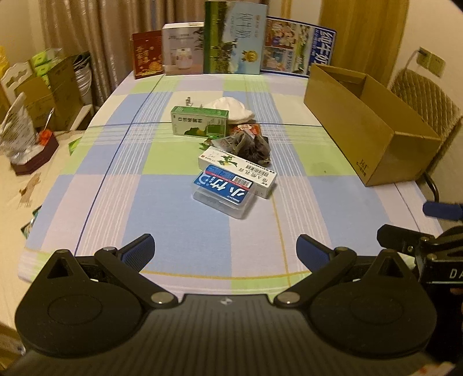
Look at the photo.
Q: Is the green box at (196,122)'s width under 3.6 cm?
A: No.
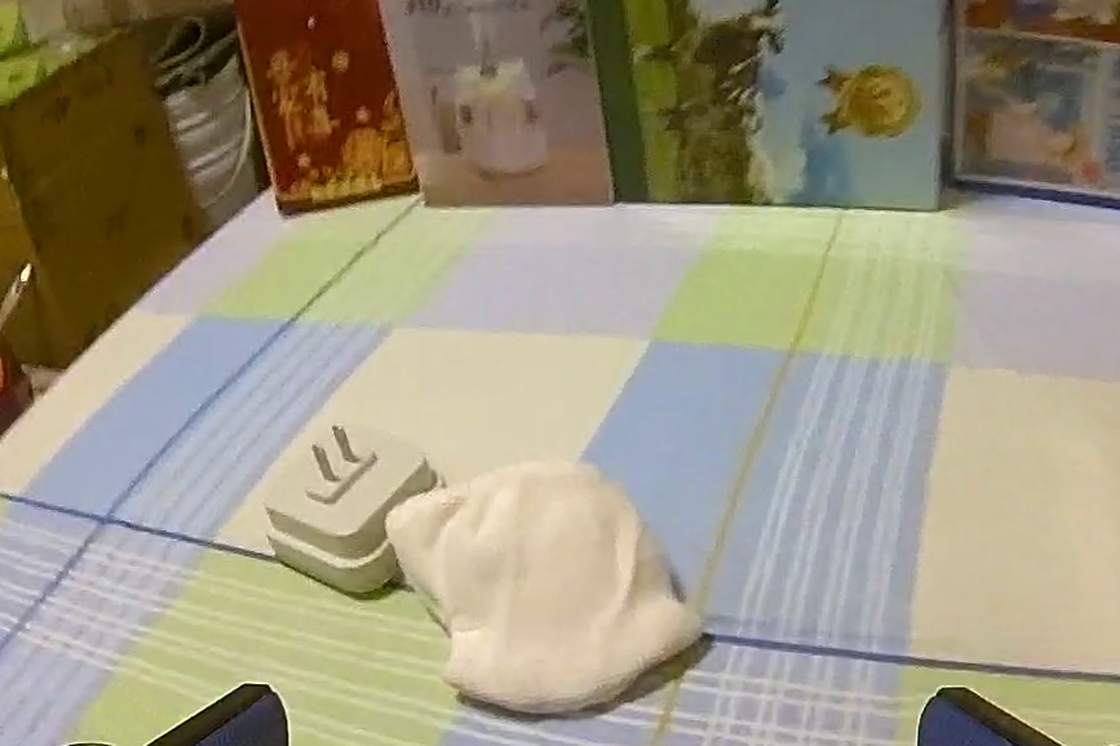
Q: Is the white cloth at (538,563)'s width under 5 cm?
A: No.
